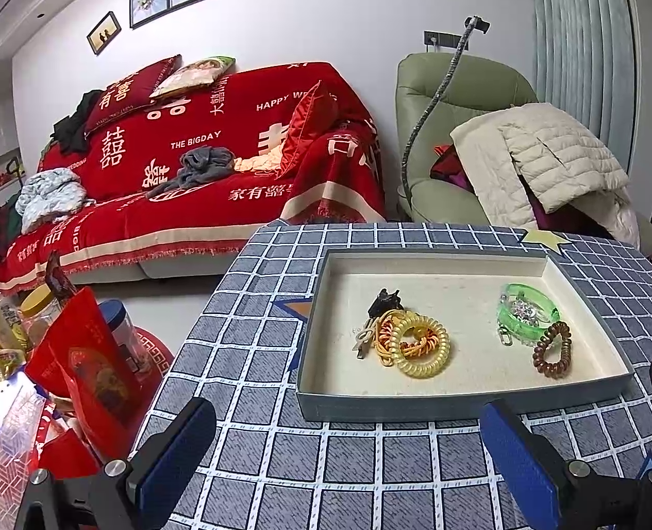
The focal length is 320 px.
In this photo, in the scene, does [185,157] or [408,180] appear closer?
[408,180]

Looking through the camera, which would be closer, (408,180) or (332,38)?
(408,180)

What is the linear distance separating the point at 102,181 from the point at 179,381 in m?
2.009

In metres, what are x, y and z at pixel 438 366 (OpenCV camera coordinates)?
(0.094, 0.083, 0.244)

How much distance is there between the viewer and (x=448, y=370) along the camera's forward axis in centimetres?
24.4

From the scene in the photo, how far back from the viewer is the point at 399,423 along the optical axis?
210 mm

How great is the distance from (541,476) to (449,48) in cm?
200.2

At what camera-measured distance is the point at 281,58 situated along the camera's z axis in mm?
1559

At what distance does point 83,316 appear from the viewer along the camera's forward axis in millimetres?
380

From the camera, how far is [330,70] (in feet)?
4.788

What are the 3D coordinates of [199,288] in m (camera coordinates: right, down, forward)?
(-0.588, 0.098, 1.398)

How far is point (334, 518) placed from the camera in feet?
0.494

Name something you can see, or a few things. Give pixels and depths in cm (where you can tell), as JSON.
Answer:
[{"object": "green bangle", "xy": [530, 312]}, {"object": "shallow grey tray", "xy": [463, 406], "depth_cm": 19.1}, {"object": "black clip", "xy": [384, 300], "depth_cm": 30.9}, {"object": "brown coil band", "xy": [553, 349]}, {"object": "yellow coil band", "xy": [420, 348]}, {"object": "green armchair", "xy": [452, 127]}]

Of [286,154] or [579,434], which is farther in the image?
[286,154]

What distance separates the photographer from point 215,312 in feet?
1.120

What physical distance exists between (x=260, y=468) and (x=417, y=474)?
0.360 ft

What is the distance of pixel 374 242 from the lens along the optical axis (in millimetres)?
465
